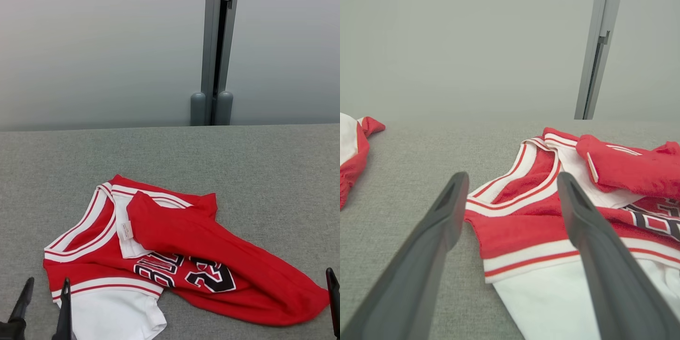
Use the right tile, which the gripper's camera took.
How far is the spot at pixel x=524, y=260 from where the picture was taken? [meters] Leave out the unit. 0.184
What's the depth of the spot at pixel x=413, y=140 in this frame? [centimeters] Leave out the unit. 36.7
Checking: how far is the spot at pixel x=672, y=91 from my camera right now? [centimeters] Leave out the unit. 69.4
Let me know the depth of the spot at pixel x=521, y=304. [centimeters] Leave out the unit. 16.3
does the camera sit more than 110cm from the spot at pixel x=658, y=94 No
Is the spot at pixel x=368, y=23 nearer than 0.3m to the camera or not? No
